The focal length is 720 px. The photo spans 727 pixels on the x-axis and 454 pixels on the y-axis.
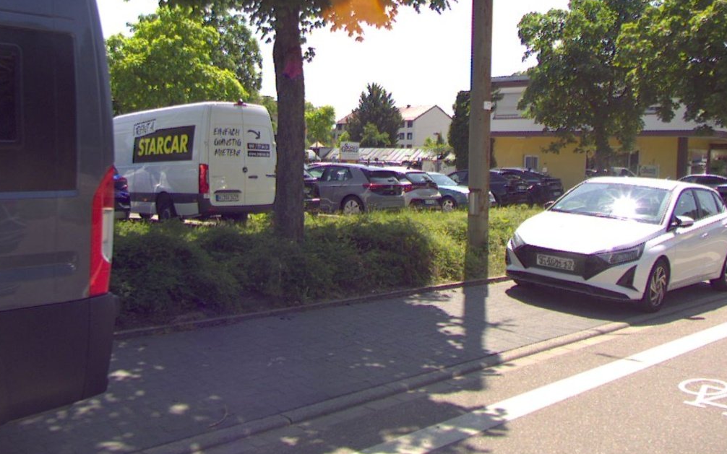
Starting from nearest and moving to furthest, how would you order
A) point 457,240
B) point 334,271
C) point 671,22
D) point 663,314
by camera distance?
point 334,271 → point 663,314 → point 457,240 → point 671,22

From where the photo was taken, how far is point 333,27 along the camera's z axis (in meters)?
9.24

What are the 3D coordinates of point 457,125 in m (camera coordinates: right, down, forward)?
(6.23, -6.70, 49.91)

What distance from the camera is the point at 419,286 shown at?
8.65 meters

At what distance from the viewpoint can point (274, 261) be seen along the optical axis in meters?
7.67

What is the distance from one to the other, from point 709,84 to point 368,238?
16.8 metres

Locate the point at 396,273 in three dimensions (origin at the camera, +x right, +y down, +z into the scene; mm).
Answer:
(372, 538, 8892)

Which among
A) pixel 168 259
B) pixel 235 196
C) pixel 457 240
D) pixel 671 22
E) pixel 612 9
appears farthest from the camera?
pixel 612 9

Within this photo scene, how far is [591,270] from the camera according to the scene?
851cm

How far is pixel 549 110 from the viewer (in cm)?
2993

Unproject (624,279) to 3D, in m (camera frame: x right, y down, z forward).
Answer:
(2.84, 0.54, 8.44)

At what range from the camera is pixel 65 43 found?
9.72 feet

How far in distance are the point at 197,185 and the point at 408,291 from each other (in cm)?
688

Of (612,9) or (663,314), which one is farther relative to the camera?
(612,9)

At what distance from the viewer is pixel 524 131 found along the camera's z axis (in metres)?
45.3

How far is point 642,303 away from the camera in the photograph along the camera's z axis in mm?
8765

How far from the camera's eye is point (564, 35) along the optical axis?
30090mm

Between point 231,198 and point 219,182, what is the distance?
0.40 metres

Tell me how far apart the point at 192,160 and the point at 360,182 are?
6004 millimetres

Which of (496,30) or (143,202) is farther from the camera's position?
(143,202)

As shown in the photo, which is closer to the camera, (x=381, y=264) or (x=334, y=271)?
(x=334, y=271)

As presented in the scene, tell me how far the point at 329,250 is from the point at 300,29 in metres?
2.67

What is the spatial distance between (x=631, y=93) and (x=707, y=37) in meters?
5.82
